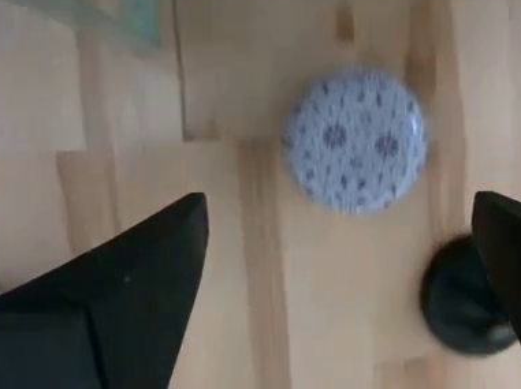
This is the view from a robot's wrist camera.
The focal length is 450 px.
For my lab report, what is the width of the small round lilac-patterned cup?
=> 6.0 cm.
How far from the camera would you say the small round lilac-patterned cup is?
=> 18.3 cm.
